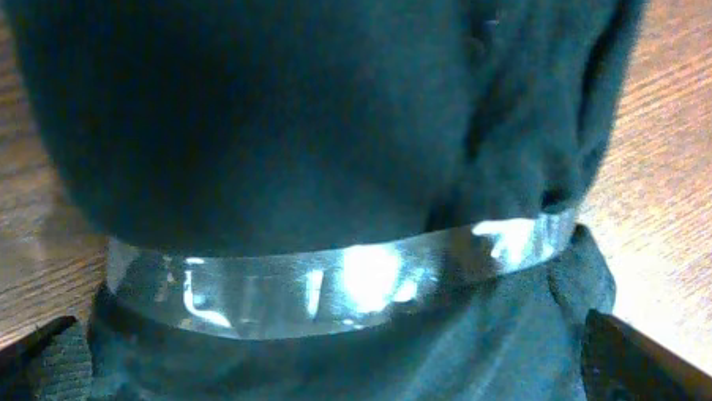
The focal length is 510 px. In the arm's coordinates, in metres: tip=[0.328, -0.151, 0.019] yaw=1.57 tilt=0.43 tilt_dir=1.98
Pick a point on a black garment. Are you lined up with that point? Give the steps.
Black garment: pixel (236, 52)
Where the gripper would land: (266, 277)
Offset right in the picture ≈ -0.007 m
Offset up in the picture ≈ 0.052 m
Picture right, in the arm's axes = (cos(yaw), sin(yaw)) = (cos(1.57), sin(1.57)) = (0.001, 1.000)
Picture up, in the arm's axes = (-sin(yaw), cos(yaw)) = (-1.000, 0.001)
Move = offset right × picture right + offset up × picture up = -0.007 × (0.001, 1.000) + 0.052 × (-1.000, 0.001) = (-0.052, -0.007) m
New position = tip + move = (0.328, -0.151) + (-0.052, -0.007) = (0.276, -0.158) m
Length of the move = √((-0.052)² + (-0.007)²) = 0.052 m
Lined up (within 0.02 m)? 0.052 ≥ 0.02, so no
